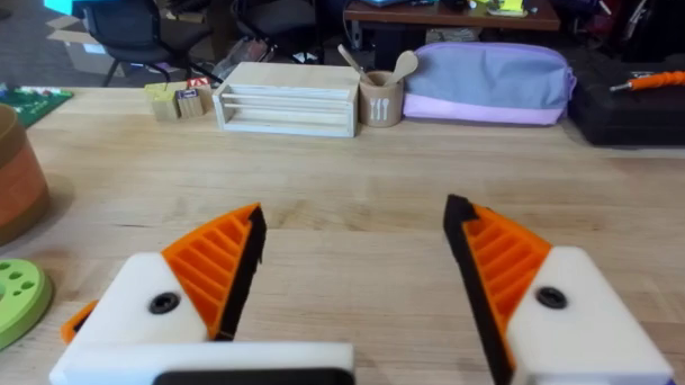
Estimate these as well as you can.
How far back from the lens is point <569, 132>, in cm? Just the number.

55.6

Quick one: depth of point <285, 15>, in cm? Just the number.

255.5

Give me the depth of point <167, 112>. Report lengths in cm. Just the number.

59.1

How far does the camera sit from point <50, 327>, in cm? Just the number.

33.3

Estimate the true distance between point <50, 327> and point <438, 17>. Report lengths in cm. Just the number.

135.7

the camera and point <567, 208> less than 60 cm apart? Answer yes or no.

yes

